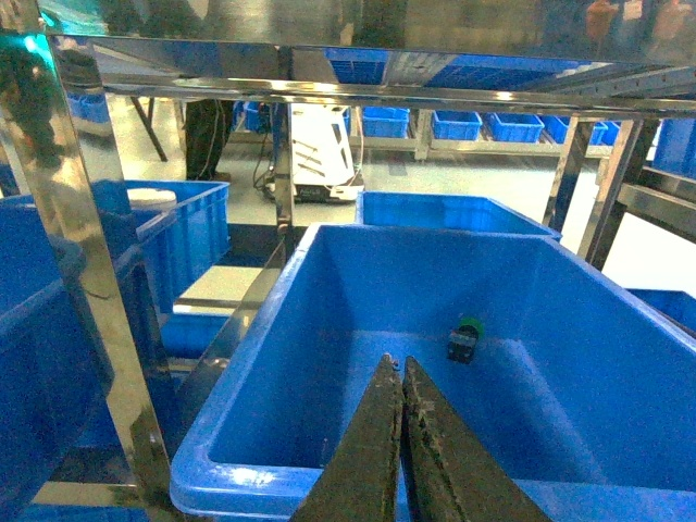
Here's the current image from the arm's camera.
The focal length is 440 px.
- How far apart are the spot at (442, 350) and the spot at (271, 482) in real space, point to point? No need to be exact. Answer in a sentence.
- distance from the spot at (442, 350) to the spot at (271, 482) is roughly 19 in
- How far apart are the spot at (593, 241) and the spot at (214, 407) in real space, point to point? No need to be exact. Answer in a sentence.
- distance from the spot at (593, 241) to the spot at (214, 407) is roughly 40 in
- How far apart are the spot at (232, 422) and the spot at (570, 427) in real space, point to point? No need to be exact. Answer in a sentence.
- distance from the spot at (232, 422) to the spot at (570, 427) is roughly 16 in
